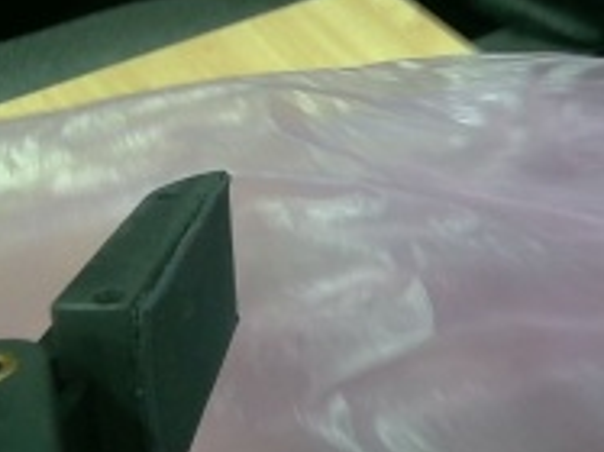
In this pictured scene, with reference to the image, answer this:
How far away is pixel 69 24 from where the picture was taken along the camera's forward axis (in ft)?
4.321

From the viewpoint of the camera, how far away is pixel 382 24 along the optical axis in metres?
0.592

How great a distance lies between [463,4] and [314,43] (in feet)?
4.028

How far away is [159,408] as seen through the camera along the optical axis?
83 millimetres

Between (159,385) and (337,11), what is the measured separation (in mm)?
563

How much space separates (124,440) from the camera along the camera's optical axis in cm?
8.1

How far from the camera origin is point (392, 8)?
1.990 feet

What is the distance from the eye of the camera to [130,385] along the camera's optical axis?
7.9 centimetres

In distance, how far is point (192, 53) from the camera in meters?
0.565

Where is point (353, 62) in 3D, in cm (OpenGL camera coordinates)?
(4.3, 13.2, -55.8)

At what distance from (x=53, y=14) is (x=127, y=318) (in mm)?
1352

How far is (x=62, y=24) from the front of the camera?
1310 mm

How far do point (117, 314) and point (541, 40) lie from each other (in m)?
1.749

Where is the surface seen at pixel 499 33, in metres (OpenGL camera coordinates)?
(0.490, 0.476, -1.670)

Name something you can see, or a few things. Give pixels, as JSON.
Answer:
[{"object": "bag", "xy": [424, 314]}]
